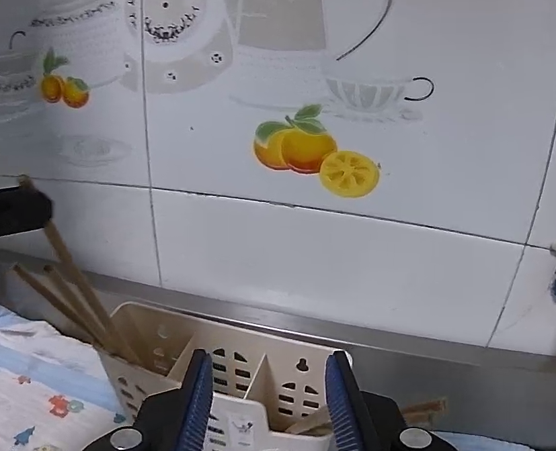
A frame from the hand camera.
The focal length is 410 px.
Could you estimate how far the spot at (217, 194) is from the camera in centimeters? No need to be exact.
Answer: Approximately 35 cm.
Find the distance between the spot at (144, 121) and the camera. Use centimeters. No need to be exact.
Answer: Close to 34 cm.
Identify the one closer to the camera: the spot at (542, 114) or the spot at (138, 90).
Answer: Pretty sure it's the spot at (542, 114).
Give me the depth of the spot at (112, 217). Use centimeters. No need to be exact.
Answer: Depth: 39 cm.
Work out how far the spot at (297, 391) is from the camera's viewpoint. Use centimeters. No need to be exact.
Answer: Depth: 32 cm.
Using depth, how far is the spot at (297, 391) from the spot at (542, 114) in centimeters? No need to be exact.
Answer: I'd say 29 cm.
